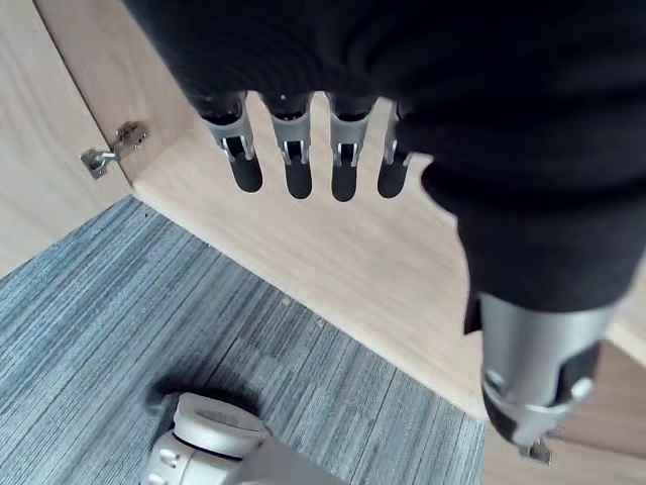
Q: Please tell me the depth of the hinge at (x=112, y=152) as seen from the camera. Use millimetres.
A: 443 millimetres
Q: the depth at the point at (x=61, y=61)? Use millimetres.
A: 300 millimetres
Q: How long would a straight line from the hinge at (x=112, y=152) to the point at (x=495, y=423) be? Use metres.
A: 0.544 metres
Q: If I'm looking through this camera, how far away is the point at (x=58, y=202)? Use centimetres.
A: 43.1 centimetres
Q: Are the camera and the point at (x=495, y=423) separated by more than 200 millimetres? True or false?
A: false
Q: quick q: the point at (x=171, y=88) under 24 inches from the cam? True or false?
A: true
